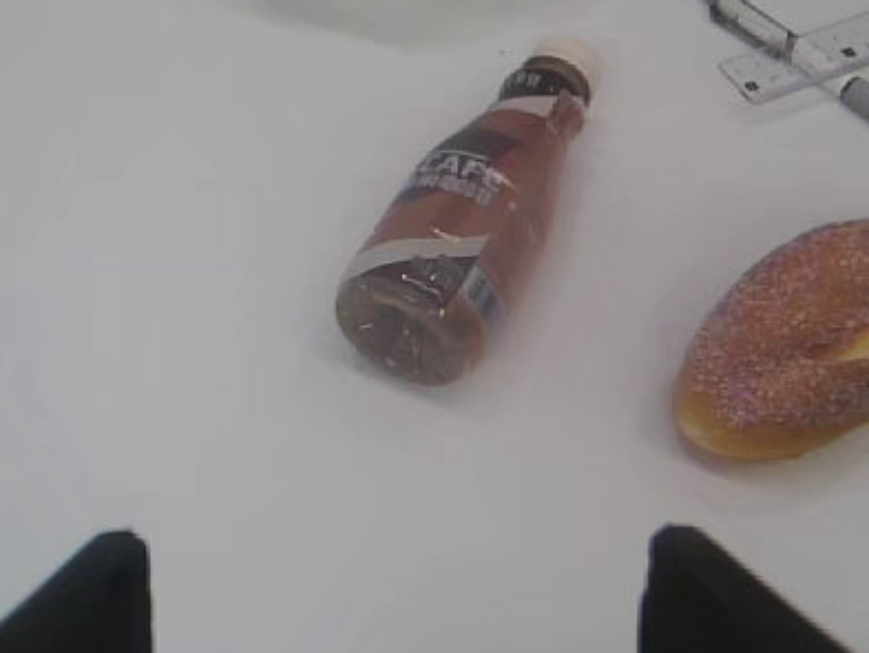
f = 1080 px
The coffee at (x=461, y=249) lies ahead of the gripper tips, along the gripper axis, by 10 inches.
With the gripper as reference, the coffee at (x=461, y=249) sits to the right.
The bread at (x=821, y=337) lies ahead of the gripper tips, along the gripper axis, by 9 inches.
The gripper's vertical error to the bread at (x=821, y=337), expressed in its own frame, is 2 inches down.
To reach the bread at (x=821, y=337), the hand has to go right.
